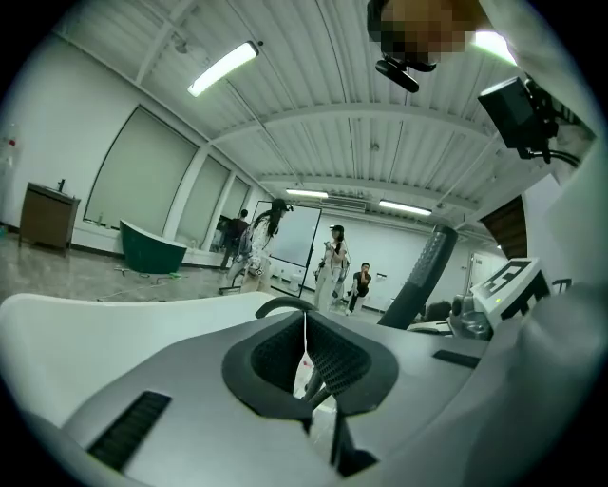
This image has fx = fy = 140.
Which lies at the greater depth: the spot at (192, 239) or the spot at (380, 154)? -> The spot at (192, 239).
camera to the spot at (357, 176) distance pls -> 3.99 m.
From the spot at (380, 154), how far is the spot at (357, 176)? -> 1.10 m.
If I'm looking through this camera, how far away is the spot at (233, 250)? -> 4.46 m.
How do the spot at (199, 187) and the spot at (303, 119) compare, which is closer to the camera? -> The spot at (303, 119).
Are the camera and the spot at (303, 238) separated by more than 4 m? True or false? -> False.
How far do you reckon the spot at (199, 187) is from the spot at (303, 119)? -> 3.53 m.
